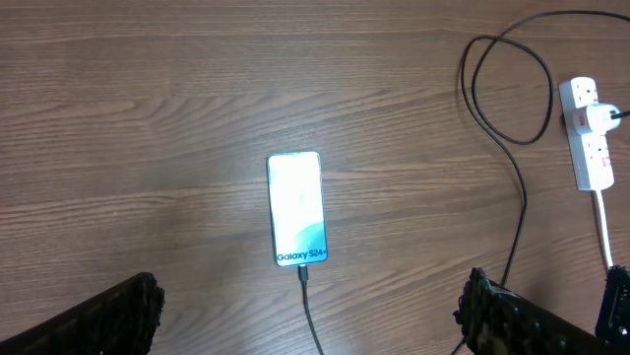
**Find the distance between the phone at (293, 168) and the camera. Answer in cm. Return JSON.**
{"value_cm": 45.6}

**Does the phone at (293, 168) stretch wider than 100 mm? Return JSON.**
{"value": false}

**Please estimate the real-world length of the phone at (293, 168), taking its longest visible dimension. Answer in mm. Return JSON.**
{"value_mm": 157}

